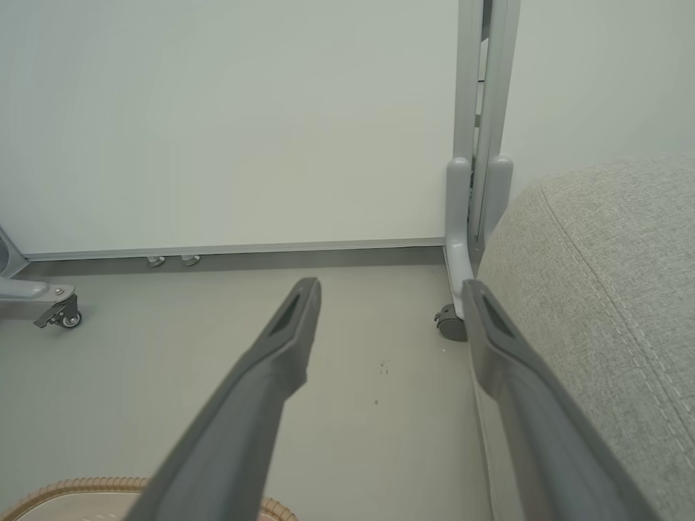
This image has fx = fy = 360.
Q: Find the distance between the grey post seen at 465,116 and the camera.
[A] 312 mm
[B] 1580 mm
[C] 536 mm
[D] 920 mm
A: C
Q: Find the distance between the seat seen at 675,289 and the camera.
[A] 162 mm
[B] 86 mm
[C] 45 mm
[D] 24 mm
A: A
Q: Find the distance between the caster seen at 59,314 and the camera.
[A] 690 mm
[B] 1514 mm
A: A
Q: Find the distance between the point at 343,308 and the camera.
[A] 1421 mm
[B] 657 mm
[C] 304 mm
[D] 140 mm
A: B
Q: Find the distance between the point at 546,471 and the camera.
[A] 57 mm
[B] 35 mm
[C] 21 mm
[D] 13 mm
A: A
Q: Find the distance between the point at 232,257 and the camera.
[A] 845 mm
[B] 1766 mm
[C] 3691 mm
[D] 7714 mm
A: A
